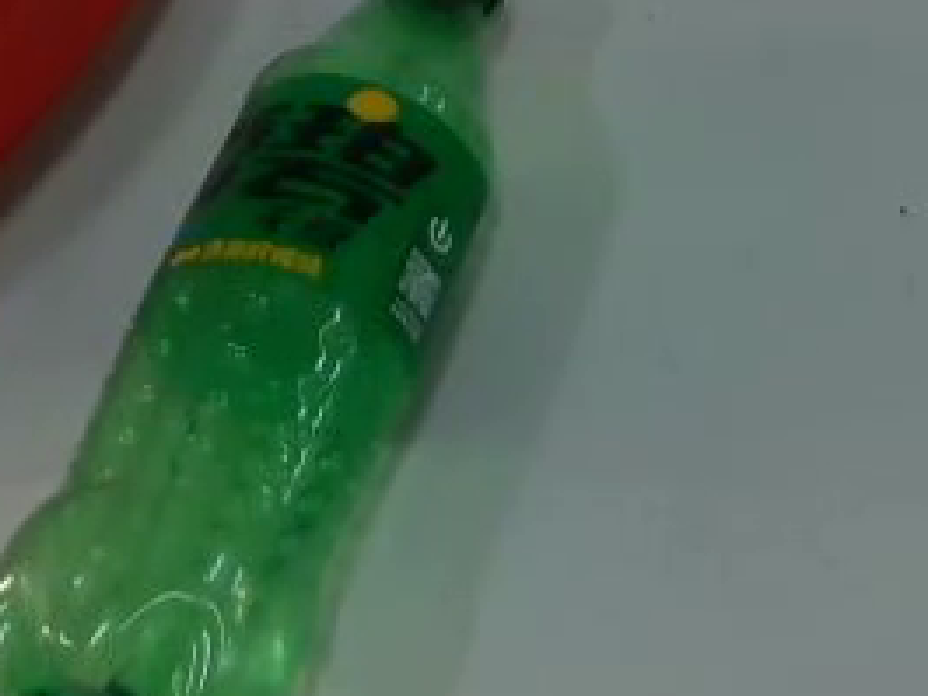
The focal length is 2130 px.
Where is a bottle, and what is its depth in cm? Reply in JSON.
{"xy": [152, 613], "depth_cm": 40.4}
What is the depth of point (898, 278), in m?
0.52
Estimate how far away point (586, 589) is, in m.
0.46
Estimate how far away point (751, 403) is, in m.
0.49
